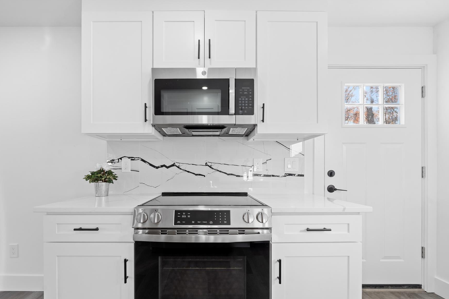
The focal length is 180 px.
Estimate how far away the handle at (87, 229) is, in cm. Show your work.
Edge pixels: (73, 229), (99, 229)
Physical span ~ 14.4 cm
Apparent span = 99 - 73 = 26 px
Depth = focal length * physical span / apparent span = 180 * 14.4 / 26 = 99.7 cm
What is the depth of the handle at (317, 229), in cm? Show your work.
Edge pixels: (305, 229), (331, 229)
Physical span ~ 14.3 cm
Apparent span = 331 - 305 = 26 px
Depth = focal length * physical span / apparent span = 180 * 14.3 / 26 = 99.0 cm
